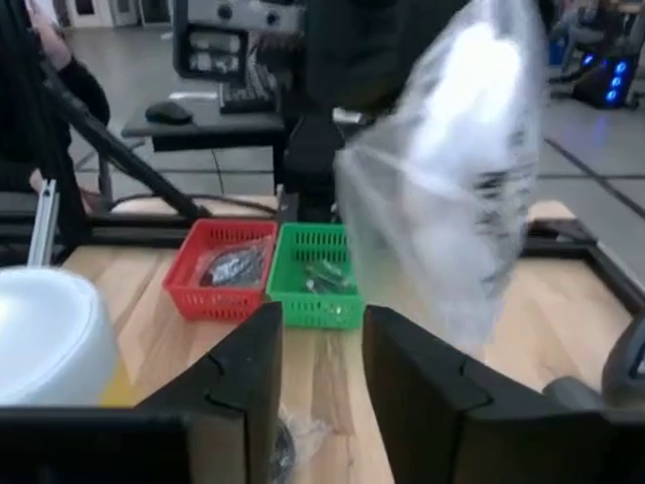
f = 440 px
Question: How far does the point at column 352, row 409 lie from the point of view of this shot?
1. 175 mm 2. 267 mm 3. 621 mm 4. 407 mm
Answer: 4

Question: Assess if the point at column 628, row 135 is at a larger distance from the camera than the point at column 483, row 27.
1. Yes 2. No
Answer: 1

Question: Determine whether the point at column 211, row 98 or the point at column 616, row 360 is closer to the camera.
1. the point at column 211, row 98 2. the point at column 616, row 360
Answer: 2

Question: How far from the camera would you say the point at column 31, row 101 is?
1. 364 mm 2. 258 mm 3. 183 mm 4. 513 mm
Answer: 4

Question: Is the gap between the camera and the point at column 464, row 221 smaller than 90 mm?
1. Yes 2. No
Answer: 2

Question: The point at column 483, row 27 from the point at column 31, row 101, distance?
1. 277 mm 2. 1187 mm 3. 2459 mm 4. 573 mm
Answer: 4

Question: Measure the point at column 352, row 409 to the point at column 628, row 135, straight line.
1. 4199 mm 2. 2370 mm
Answer: 1

